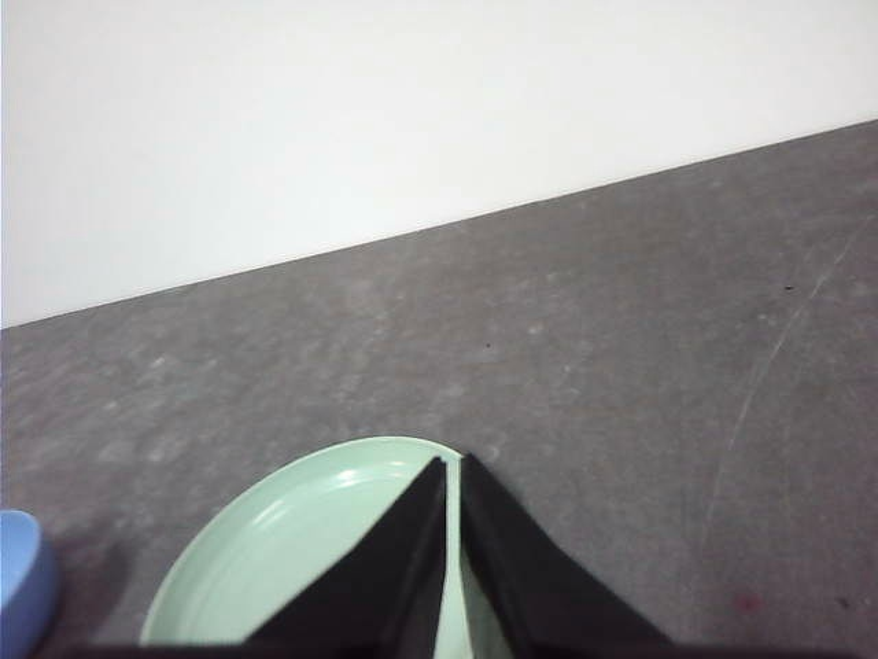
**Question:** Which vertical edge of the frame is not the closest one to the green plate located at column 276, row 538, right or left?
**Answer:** right

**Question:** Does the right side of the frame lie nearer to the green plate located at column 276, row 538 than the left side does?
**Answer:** no

